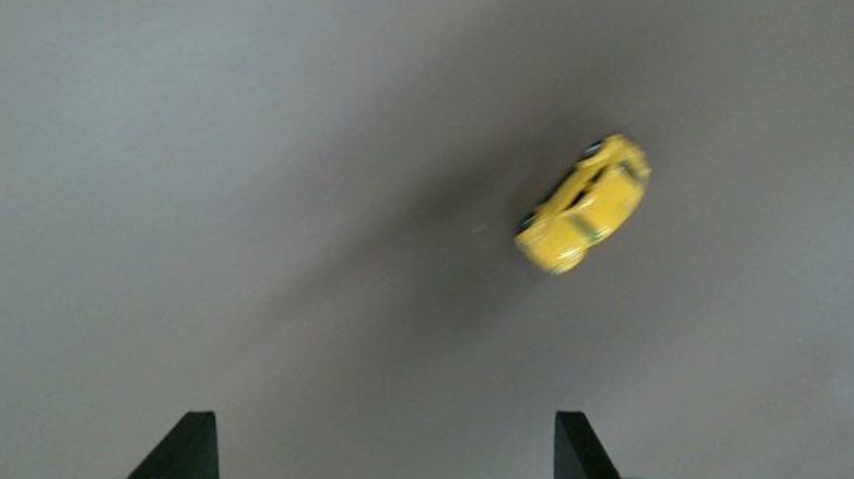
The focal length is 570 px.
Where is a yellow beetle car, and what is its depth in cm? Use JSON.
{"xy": [584, 204], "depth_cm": 38.9}
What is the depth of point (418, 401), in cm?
41.2
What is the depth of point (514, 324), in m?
0.41
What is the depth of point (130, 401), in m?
0.37
